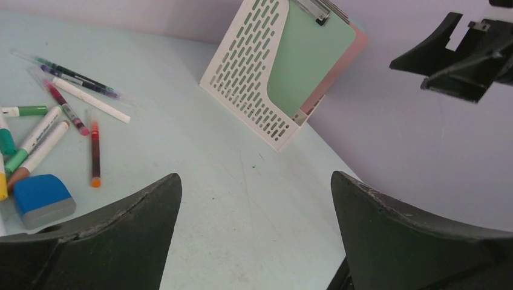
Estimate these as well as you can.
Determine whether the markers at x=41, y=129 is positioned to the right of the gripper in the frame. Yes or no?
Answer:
no
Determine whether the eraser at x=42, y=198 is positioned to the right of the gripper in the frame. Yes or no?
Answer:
no
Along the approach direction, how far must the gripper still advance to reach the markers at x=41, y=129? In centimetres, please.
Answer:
14.8 centimetres
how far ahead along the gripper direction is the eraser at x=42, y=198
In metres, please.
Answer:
0.050 metres
